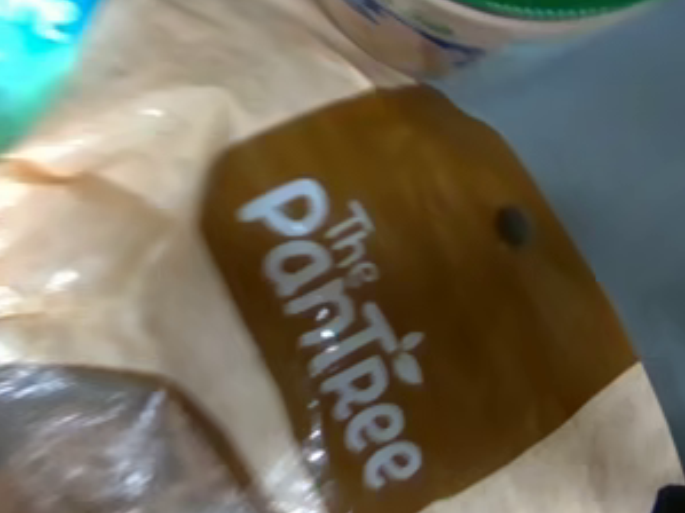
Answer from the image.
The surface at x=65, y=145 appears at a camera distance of 122 mm.
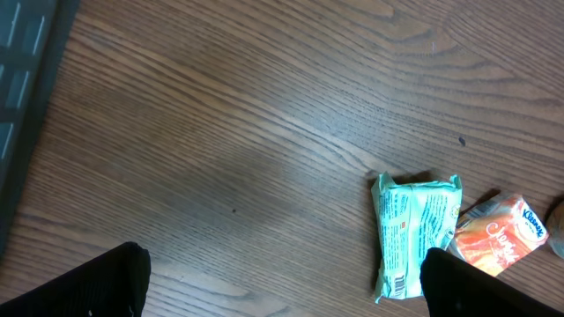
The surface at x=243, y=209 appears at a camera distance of 256 mm.
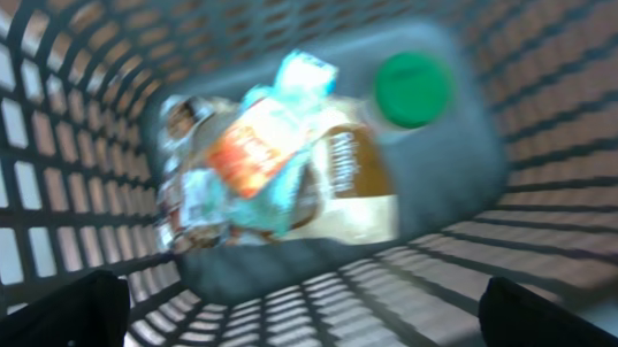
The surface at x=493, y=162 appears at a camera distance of 406 mm.
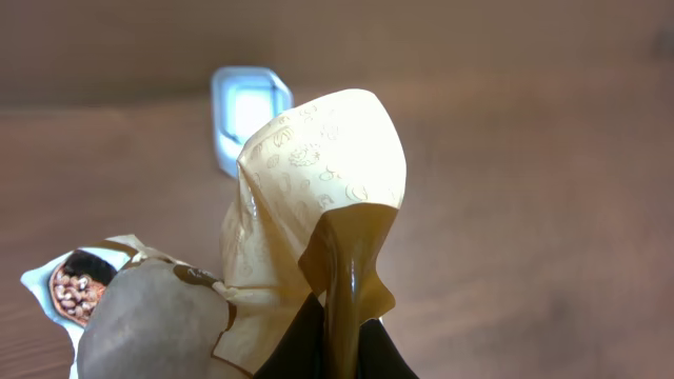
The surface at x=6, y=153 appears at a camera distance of 454 mm.
